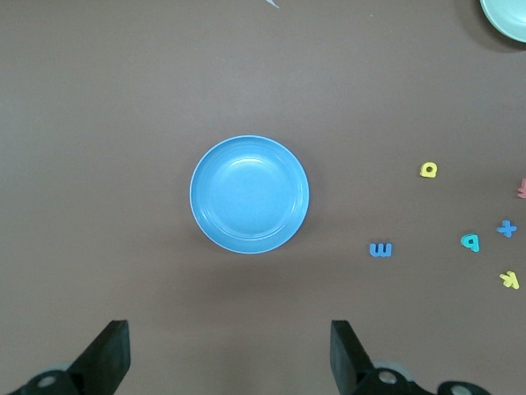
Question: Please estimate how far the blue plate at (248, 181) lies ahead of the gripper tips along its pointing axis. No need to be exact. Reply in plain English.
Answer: Counting only the direction the gripper points, the blue plate at (248, 181) is ahead of the jaw tips by 42 centimeters.

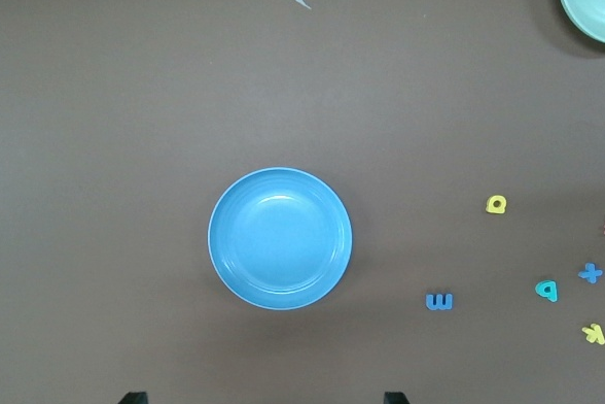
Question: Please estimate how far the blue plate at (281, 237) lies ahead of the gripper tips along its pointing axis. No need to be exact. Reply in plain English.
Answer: Counting only the direction the gripper points, the blue plate at (281, 237) is ahead of the jaw tips by 41 centimeters.

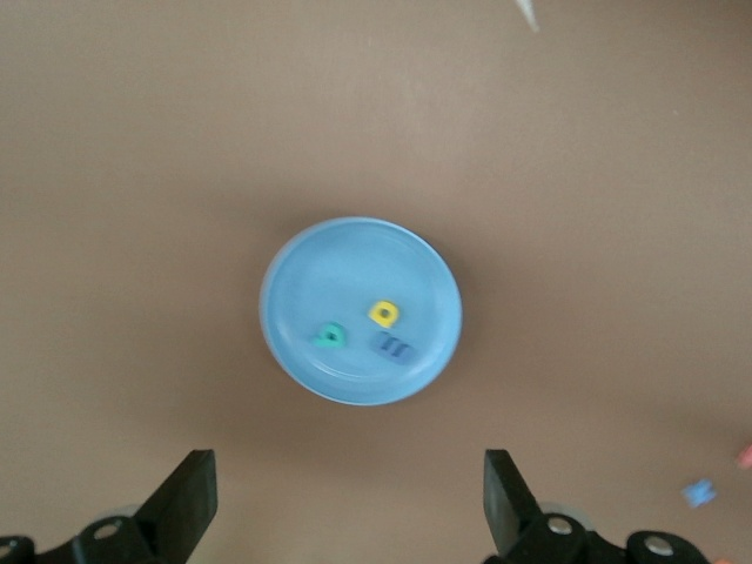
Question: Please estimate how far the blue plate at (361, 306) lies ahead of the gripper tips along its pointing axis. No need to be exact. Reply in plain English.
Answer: Counting only the direction the gripper points, the blue plate at (361, 306) is ahead of the jaw tips by 31 centimeters.

